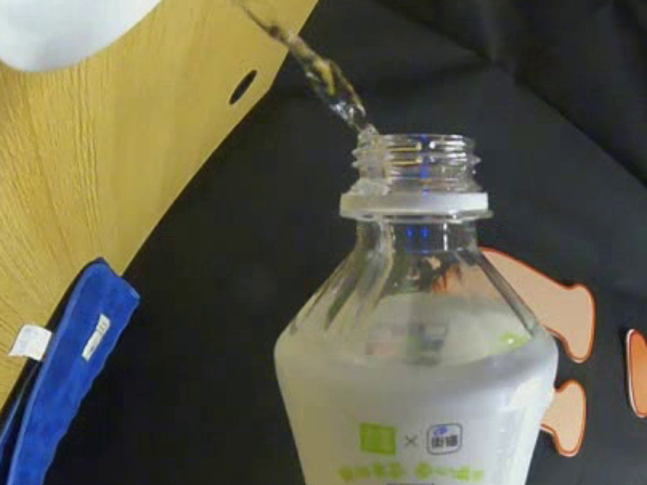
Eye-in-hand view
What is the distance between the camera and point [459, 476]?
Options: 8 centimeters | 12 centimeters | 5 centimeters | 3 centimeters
8 centimeters
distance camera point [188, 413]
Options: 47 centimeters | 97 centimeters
47 centimeters
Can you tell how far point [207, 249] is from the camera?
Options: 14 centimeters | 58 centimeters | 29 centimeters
58 centimeters
